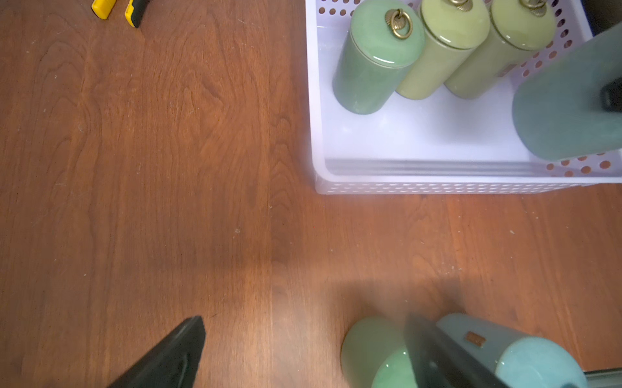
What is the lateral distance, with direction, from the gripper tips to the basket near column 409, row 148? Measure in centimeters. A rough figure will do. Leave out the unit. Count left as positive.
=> -14
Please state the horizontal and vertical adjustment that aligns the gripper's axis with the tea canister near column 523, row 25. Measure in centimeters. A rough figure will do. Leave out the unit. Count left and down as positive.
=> [-24, -14]
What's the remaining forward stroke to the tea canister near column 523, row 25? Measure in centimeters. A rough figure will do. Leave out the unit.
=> 23
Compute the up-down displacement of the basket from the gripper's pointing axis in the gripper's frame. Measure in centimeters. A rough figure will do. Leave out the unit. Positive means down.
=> -1
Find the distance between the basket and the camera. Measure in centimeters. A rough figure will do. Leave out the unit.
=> 30
